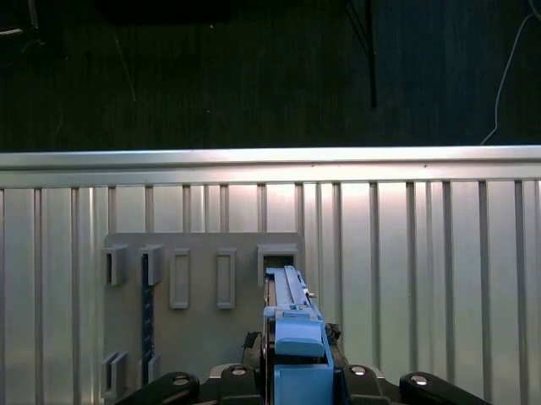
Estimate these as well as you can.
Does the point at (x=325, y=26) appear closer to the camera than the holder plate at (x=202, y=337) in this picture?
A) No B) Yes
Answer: A) No
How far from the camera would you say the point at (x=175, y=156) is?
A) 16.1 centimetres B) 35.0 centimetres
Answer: B) 35.0 centimetres
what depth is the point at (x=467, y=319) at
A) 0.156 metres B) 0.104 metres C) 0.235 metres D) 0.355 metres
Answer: D) 0.355 metres
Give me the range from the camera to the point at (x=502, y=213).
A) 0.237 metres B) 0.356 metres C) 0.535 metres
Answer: B) 0.356 metres
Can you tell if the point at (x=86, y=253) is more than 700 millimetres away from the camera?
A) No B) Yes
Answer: A) No
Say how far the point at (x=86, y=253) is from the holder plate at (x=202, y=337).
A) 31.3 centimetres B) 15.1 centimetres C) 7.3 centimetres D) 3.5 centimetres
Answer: B) 15.1 centimetres
